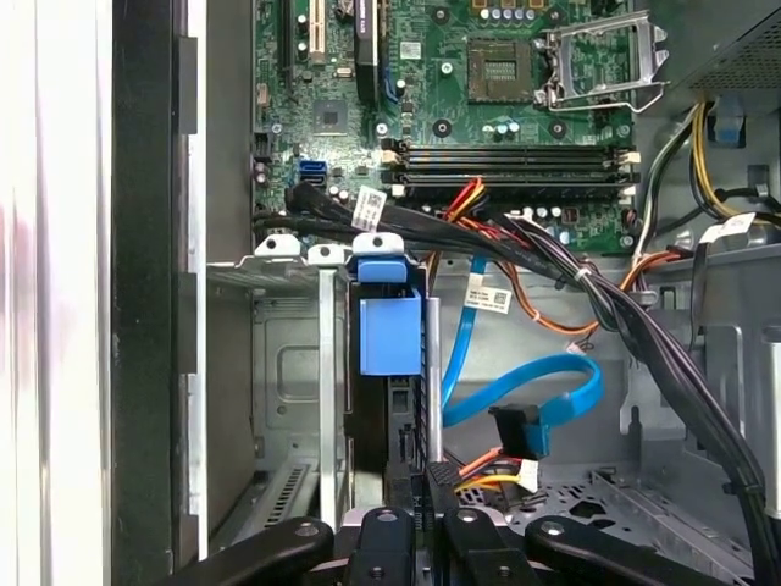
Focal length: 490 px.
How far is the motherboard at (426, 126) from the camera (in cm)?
31.5
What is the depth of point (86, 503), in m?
0.32
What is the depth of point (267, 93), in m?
0.31
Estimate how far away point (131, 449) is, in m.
0.14
